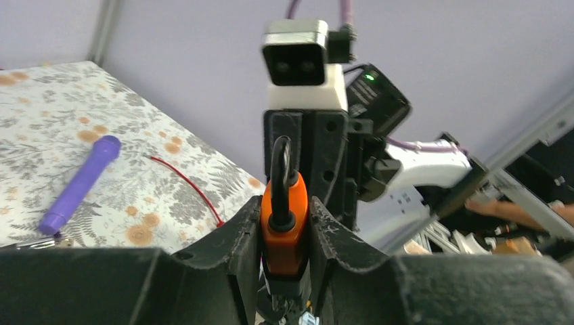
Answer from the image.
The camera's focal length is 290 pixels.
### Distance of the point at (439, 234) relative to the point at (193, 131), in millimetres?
approximately 1136 mm

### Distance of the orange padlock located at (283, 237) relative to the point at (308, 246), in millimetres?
approximately 15 mm

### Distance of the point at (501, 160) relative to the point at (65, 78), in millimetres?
approximately 1084 mm

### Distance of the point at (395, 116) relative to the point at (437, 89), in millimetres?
approximately 492 mm

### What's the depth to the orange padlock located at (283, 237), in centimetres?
approximately 11.7 cm

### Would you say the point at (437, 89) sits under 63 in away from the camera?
yes

